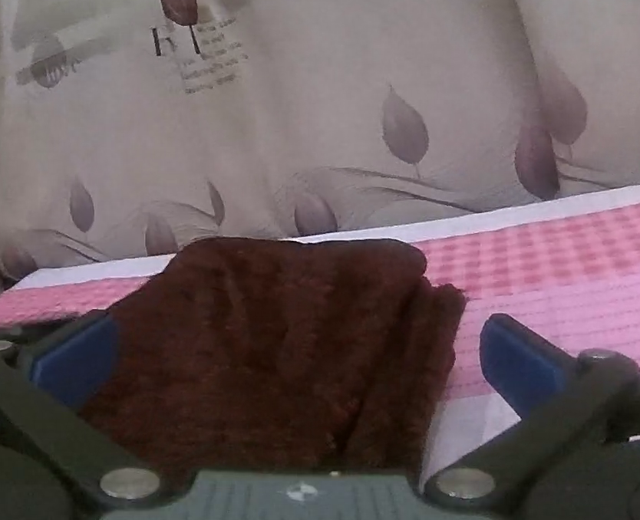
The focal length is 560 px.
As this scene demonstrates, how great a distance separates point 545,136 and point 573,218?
11.4 cm

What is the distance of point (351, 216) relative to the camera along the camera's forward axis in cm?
70.7

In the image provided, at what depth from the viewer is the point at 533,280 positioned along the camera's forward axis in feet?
1.439

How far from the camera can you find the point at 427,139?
641 millimetres

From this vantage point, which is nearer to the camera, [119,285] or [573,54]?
[573,54]

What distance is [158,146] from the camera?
2.391 feet

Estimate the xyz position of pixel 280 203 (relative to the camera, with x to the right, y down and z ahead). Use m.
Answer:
(-0.050, -0.071, 0.723)

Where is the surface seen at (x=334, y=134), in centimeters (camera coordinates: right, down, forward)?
(1.8, -14.9, 67.1)

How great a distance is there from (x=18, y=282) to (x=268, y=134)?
53.4 cm

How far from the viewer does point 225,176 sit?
2.336 feet

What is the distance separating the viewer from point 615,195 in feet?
1.814

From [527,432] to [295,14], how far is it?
632 mm

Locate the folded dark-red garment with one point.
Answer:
(300, 345)

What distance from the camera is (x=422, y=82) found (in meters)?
0.613

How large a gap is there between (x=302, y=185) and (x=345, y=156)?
6.7 cm

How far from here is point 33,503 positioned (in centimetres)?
5.3

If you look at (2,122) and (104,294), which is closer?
(104,294)

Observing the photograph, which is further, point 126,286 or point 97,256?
point 97,256
